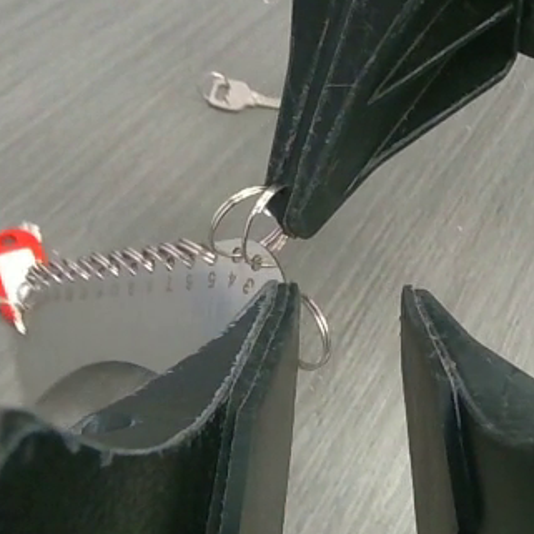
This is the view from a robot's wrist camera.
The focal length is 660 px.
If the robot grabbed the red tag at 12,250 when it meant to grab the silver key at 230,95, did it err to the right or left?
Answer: left
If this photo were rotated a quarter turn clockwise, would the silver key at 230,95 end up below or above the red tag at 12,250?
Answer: below
